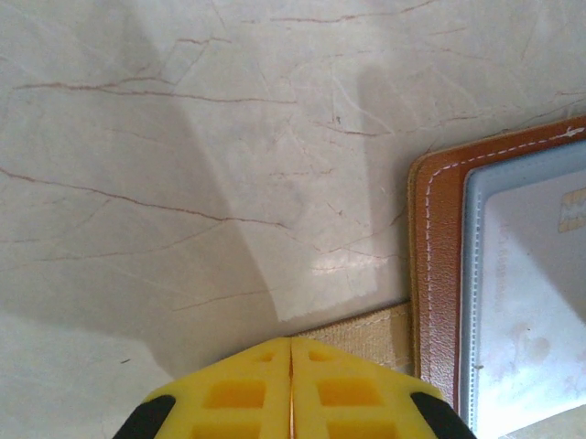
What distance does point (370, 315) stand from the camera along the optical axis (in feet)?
0.32

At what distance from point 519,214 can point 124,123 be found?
0.313 feet

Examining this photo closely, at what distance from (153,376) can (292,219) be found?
5.1 cm

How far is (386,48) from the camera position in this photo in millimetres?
75

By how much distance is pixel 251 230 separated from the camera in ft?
0.27

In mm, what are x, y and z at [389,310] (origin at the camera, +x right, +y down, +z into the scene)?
(28, 24, 98)

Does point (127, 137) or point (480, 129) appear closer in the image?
point (127, 137)

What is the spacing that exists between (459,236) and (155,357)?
8.0cm

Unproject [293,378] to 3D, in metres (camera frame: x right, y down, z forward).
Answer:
(0.001, 0.030, 0.069)

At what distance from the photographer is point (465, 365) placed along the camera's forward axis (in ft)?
0.35

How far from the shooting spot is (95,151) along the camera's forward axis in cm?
6.7

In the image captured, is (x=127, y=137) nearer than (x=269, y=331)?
Yes

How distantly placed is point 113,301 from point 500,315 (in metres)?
0.10

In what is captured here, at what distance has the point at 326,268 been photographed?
0.09m

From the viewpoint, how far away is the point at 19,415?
0.08 metres

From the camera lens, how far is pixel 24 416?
81 millimetres

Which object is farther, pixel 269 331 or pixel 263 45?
pixel 269 331
